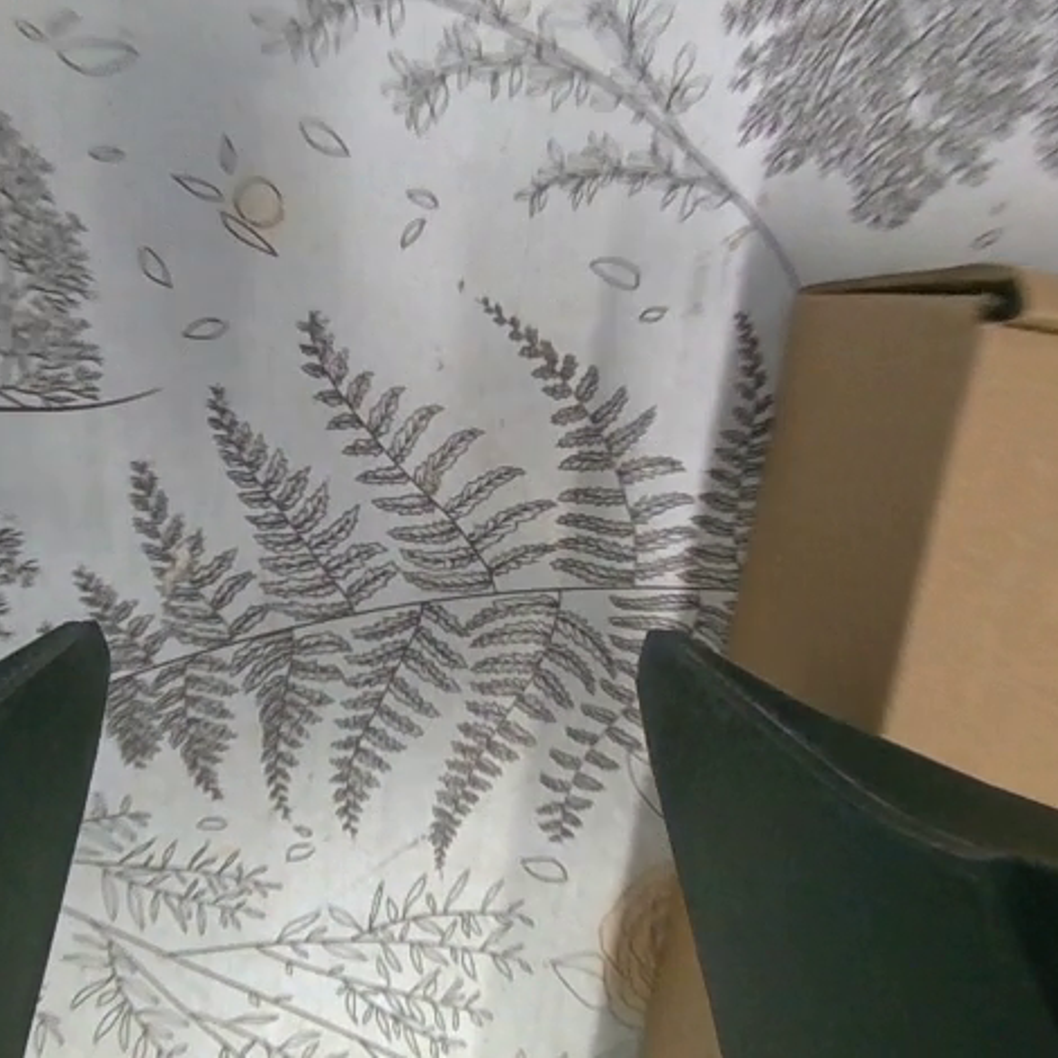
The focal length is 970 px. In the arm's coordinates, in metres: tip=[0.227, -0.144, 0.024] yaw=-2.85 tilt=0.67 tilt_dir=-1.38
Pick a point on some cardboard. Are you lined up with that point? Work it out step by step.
Cardboard: pixel (1041, 590)
Where the gripper would land if lowered straight down: (370, 612)
Gap right in the image ≈ 0.081 m
Gap up in the image ≈ 0.017 m
Image right, in the arm's axes = (cos(yaw), sin(yaw)) = (cos(-2.85), sin(-2.85)) = (-0.958, -0.287)
Image up, in the arm's axes = (-sin(yaw), cos(yaw)) = (0.287, -0.958)
Move = gap right × image right + gap up × image up = 0.081 × (-0.958, -0.287) + 0.017 × (0.287, -0.958) = (-0.073, -0.040) m
Goal = tip + move = (0.227, -0.144) + (-0.073, -0.040) = (0.154, -0.184) m
Length of the move = √((-0.073)² + (-0.040)²) = 0.083 m
Lined up (within 0.02 m)? 0.083 ≥ 0.02, so no
